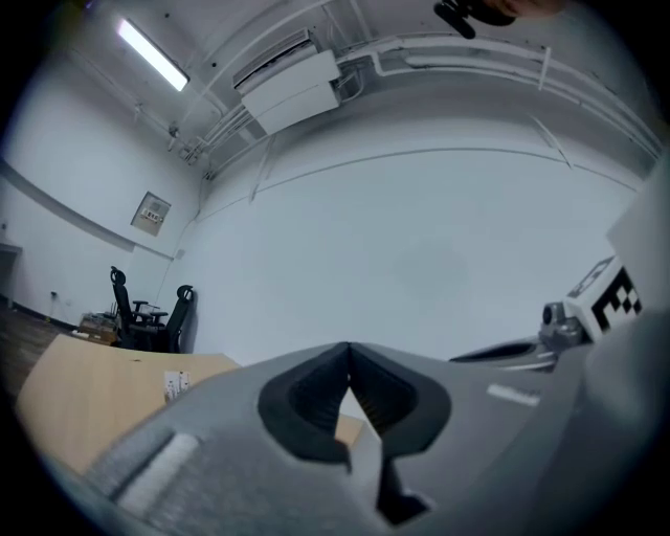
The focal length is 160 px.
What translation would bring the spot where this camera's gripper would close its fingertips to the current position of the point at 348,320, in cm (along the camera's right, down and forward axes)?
(1.9, 17.3, 51.0)

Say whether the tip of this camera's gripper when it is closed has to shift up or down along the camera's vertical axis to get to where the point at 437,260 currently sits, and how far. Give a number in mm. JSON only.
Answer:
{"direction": "up", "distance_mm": 74}

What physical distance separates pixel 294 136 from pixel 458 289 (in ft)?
6.769

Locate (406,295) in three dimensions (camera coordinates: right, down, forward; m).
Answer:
(0.245, 0.114, 0.563)

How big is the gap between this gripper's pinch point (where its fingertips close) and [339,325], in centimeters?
55.2

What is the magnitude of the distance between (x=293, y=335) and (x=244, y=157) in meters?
2.353

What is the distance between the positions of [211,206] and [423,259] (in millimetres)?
2497

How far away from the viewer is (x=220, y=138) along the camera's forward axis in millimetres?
1424

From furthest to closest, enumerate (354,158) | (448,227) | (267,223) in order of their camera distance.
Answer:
(267,223), (354,158), (448,227)

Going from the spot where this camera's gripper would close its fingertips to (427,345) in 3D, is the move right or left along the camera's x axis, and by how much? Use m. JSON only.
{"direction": "right", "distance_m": 0.292}

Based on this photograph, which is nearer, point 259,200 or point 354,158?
point 354,158

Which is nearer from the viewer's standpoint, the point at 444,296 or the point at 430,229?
the point at 444,296

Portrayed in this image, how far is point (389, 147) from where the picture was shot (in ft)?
2.772

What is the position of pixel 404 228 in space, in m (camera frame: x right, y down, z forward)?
(0.273, -0.160, 0.649)

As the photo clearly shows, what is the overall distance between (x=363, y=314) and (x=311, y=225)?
56.0 centimetres

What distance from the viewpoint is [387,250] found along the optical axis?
65.0 centimetres

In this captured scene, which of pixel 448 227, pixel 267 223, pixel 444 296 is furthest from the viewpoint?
pixel 267 223

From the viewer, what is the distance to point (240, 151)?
1.605 metres

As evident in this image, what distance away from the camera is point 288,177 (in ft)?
3.741

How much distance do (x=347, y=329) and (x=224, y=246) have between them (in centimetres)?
129.0

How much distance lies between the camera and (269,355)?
709 mm

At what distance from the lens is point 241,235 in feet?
3.758

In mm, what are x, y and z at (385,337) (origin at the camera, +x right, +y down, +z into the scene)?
(164, 269, 544)

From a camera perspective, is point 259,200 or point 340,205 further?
point 259,200

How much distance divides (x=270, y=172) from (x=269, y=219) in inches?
26.82

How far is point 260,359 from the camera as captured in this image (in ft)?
2.365

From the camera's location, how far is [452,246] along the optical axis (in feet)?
1.795
